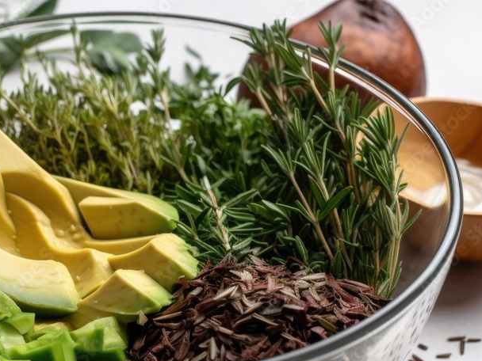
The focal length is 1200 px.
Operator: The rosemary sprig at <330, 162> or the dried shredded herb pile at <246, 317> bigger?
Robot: The rosemary sprig
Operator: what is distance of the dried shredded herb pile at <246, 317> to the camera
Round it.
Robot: 17 inches
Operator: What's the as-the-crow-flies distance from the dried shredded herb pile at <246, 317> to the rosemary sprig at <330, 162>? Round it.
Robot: 3 inches
